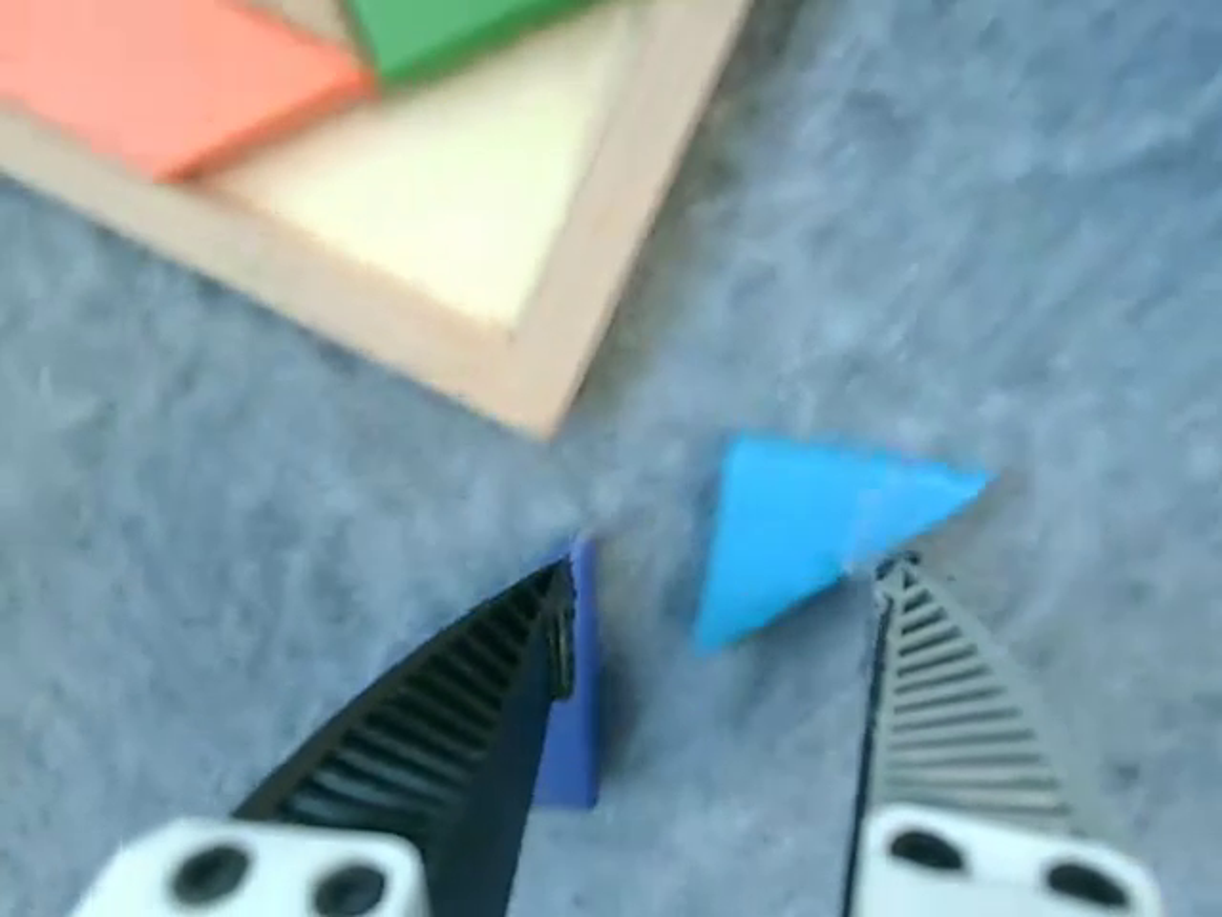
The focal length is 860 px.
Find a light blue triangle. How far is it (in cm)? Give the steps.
Location: (814, 526)
Edge pixels: (770, 438), (848, 574)
Size in pixels = sqrt((848 - 770)^2 + (574 - 438)^2) = 157 px
Real size: about 2.2 cm
Depth = focal length * real size / size in pixels = 860 * 2.2 / 157 = 12.1 cm
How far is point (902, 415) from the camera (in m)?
0.122
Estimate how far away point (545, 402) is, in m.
0.122
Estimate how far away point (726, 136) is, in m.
0.115
